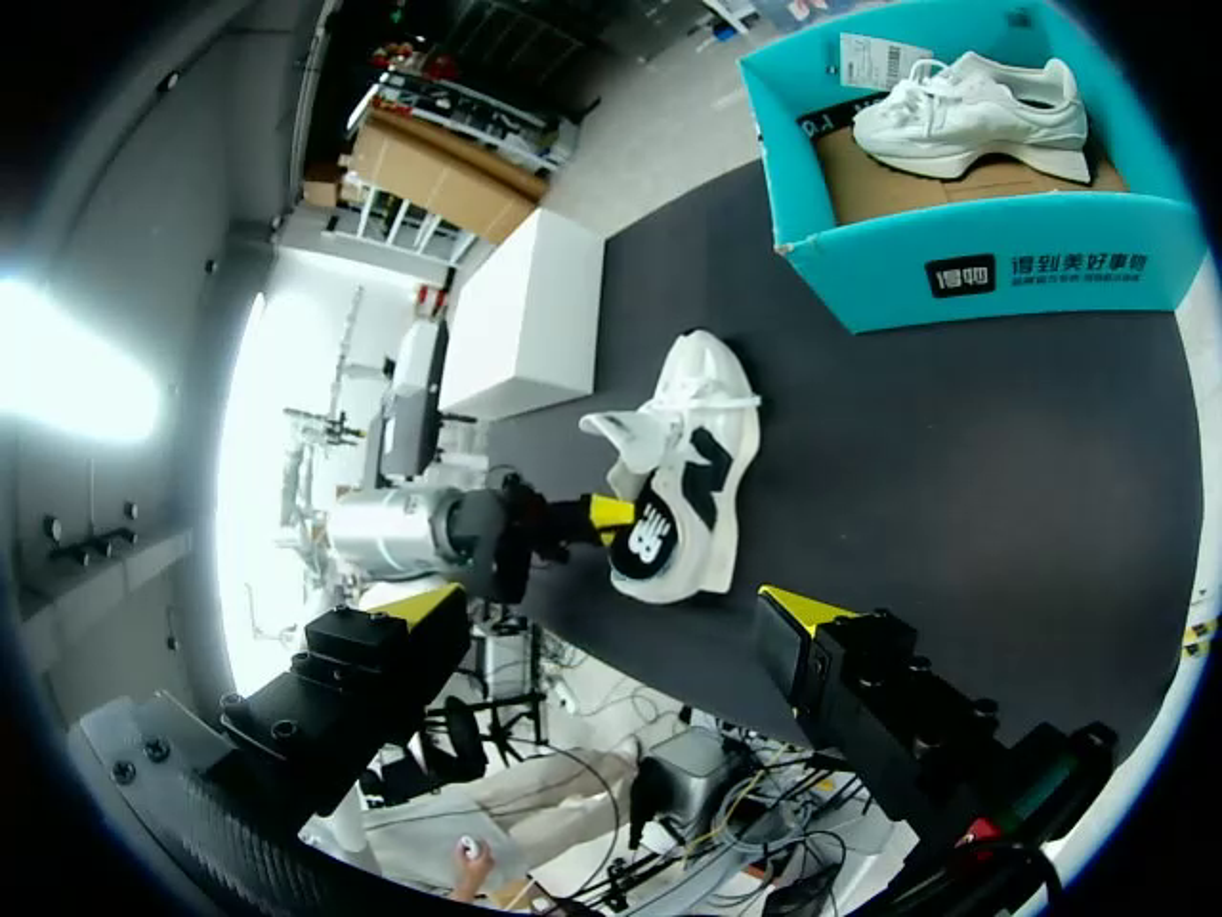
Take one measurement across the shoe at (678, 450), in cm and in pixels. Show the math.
True span ~ 24.7 cm
Edges: (661, 369), (708, 593)
Span in pixels = sqrt((708 - 661)**2 + (593 - 369)**2) = 229 px
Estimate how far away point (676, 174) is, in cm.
168.8
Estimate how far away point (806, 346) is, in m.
0.37
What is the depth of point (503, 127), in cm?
244.2
